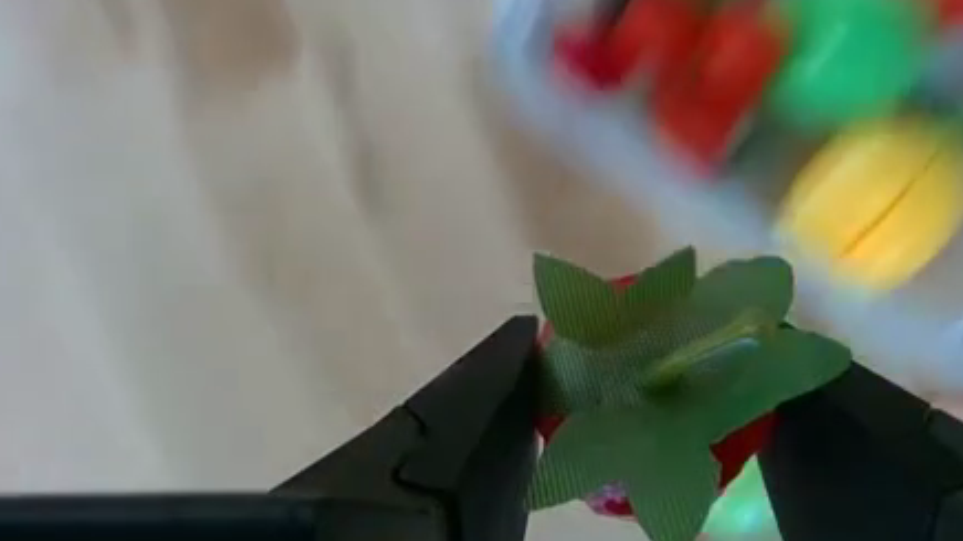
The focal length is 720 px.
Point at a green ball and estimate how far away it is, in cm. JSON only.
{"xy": [853, 5], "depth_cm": 20.2}
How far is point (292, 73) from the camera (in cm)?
22.5
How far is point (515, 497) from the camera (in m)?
0.082
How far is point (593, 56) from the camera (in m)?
0.218
